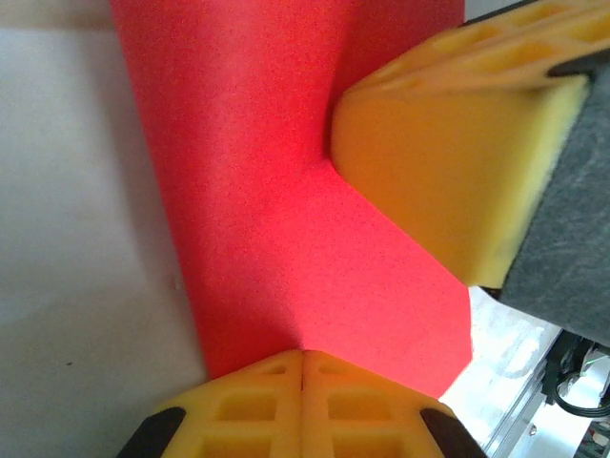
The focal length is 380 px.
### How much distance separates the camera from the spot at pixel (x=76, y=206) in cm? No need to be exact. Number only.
5

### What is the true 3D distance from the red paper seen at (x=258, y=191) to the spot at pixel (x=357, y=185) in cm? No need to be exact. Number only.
2

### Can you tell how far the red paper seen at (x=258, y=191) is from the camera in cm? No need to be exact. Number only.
7

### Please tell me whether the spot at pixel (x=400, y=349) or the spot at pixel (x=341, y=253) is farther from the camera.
spot at pixel (x=400, y=349)

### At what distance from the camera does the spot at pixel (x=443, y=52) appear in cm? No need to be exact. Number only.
7

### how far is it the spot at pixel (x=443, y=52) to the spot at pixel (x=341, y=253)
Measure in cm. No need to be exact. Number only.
5

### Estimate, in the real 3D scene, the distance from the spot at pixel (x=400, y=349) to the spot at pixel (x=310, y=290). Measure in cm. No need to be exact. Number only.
6

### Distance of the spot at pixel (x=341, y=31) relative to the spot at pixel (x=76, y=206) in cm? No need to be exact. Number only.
5

